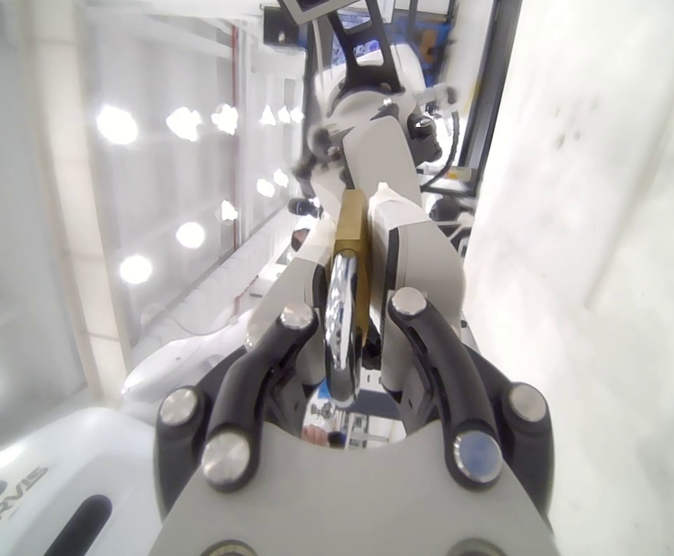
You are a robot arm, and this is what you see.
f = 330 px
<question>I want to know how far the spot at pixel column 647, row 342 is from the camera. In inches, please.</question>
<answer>6.9</answer>
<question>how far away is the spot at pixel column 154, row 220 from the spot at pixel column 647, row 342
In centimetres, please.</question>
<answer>476.3</answer>
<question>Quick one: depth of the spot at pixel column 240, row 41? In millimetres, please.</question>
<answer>4592</answer>
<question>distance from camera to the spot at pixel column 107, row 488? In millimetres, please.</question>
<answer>290</answer>
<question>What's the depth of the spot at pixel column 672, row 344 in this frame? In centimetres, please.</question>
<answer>15.9</answer>
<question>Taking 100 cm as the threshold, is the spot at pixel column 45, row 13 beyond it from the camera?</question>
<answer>Yep</answer>
